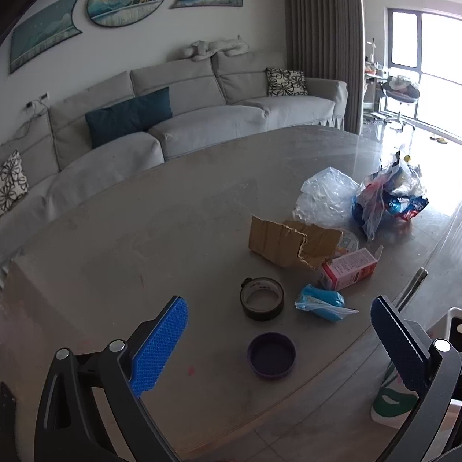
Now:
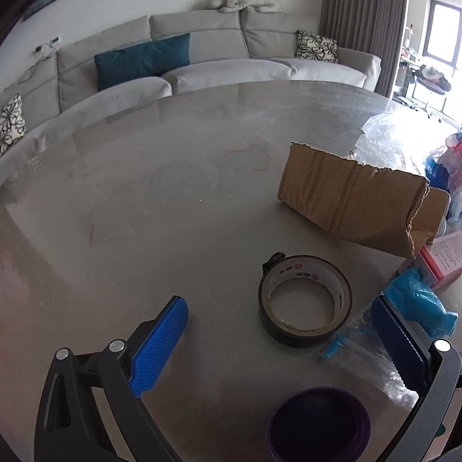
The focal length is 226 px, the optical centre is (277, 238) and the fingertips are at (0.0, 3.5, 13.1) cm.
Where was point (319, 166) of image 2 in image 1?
[266, 230]
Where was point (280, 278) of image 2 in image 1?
[251, 289]
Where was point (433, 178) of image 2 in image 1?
[354, 212]
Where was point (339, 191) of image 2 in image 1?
[276, 242]
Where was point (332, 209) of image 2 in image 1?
[275, 252]
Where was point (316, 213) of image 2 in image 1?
[268, 254]
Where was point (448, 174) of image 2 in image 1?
[363, 208]
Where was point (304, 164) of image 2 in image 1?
[258, 229]
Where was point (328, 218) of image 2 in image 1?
[274, 257]
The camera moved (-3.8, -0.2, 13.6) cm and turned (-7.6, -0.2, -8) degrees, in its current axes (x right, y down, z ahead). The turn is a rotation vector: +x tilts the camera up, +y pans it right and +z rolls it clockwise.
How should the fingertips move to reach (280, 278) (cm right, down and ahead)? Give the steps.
In image 1: (251, 289)
Lens distortion: too large to triangulate
Estimated depth ≈ 12.7 cm
Right of the camera = (x - centre x) · depth / focal length = (280 - 277) · 12.7 / 226 = 0.2 cm
Down from the camera = (y - centre y) · depth / focal length = (278 - 238) · 12.7 / 226 = 2.2 cm
From the fingertips = (right, down, depth) - fingertips = (0.2, 2.2, 12.7) - (0.0, 3.5, 13.1) = (0.2, -1.3, -0.4) cm
Between the fingers? maybe
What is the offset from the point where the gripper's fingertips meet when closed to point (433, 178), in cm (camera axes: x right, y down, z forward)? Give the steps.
In image 1: (354, 212)
Lens distortion: too large to triangulate
Estimated depth ≈ 19.1 cm
Right of the camera ≈ 16.5 cm
Down from the camera ≈ -6.3 cm
From the fingertips = (right, down, depth) - fingertips = (16.5, -6.3, 19.1) - (0.0, 3.5, 13.1) = (16.5, -9.8, 6.0) cm
Between the fingers? no
